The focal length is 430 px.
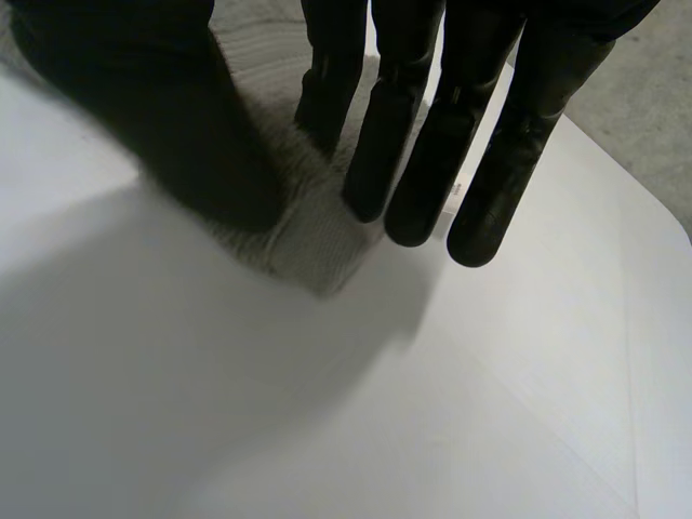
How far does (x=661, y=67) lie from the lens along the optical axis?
0.515 m

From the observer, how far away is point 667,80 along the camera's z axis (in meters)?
0.518

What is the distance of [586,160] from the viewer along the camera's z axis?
485 millimetres

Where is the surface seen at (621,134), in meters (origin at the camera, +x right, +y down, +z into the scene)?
(0.372, -0.162, 0.564)

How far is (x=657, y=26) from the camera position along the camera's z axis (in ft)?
1.641

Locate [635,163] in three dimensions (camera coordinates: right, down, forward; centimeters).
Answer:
(39.7, -12.5, 57.1)

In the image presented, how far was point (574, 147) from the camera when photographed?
0.491 metres

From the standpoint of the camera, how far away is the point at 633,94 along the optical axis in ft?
1.768

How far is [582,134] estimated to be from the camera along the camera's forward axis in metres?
0.564

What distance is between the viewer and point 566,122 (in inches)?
21.75

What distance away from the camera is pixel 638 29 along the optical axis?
50.9 centimetres
